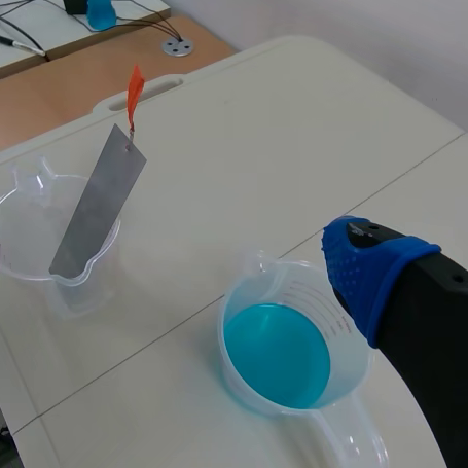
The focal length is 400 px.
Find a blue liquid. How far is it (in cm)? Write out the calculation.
Pixel: (101, 13)
Edges: (87, 8), (113, 8)
Apparent size = 113 - 87 = 26 px
Real size ≈ 5.8 cm
Distance = focal length × real size / apparent size = 400 × 5.8 / 26 = 89.2 cm
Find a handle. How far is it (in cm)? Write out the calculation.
Pixel: (346, 422)
Edges: (334, 448), (374, 427)
Apparent size = √((374 - 334)² + (448 - 427)²) = 45 px
Real size ≈ 2.5 cm
Distance = focal length × real size / apparent size = 400 × 2.5 / 45 = 22.2 cm
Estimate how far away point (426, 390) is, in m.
0.080
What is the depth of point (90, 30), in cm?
93.2
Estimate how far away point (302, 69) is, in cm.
52.1
